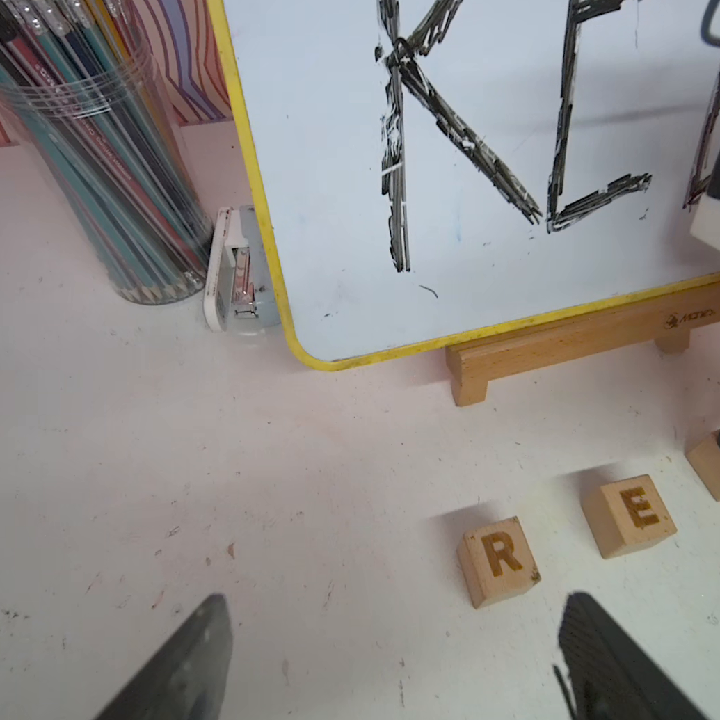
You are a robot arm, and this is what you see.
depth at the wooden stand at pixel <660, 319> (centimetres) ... 27.7
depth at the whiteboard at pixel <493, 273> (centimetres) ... 25.4
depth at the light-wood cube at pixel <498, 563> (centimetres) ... 22.2
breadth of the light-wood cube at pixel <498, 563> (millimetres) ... 34
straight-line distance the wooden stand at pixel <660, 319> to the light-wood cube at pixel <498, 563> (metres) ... 0.166
